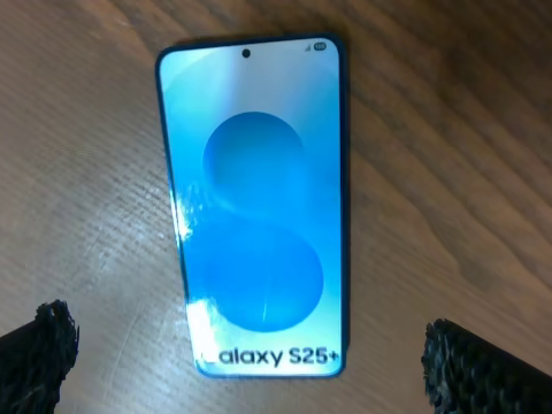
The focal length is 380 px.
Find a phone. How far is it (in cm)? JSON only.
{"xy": [252, 92], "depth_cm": 15.1}
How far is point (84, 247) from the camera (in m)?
0.183
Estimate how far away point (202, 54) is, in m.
0.148
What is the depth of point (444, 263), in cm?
17.5
